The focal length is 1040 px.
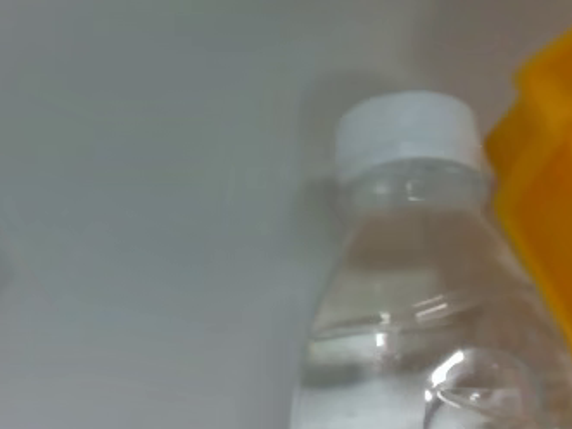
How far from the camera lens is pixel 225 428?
23.2cm

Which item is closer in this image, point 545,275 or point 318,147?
point 545,275

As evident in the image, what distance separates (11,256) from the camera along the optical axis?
23.6 cm

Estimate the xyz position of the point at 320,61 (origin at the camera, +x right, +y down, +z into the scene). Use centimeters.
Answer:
(0.9, -4.1, 27.8)

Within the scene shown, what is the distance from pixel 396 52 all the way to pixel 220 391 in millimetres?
107

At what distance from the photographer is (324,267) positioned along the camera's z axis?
0.254 metres

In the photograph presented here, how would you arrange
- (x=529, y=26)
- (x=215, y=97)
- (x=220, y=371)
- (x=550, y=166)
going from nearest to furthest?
(x=550, y=166) < (x=220, y=371) < (x=215, y=97) < (x=529, y=26)

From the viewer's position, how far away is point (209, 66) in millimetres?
269

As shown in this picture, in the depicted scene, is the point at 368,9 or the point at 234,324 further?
the point at 368,9

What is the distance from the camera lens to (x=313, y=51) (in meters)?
0.279

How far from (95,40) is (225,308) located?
0.078 metres

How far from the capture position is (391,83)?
280mm

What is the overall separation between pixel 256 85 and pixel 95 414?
94mm

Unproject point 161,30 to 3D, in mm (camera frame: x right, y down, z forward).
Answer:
(-32, -48, 271)

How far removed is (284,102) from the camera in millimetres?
270

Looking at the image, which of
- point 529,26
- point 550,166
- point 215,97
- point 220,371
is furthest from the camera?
point 529,26

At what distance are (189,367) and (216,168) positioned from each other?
0.051m

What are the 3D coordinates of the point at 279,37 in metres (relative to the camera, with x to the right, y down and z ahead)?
(-0.002, -0.047, 0.278)

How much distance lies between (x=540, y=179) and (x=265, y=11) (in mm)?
98

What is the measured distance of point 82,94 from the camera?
0.257m

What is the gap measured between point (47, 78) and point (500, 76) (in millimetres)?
122

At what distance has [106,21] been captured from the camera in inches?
10.54

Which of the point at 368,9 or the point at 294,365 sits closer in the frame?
the point at 294,365
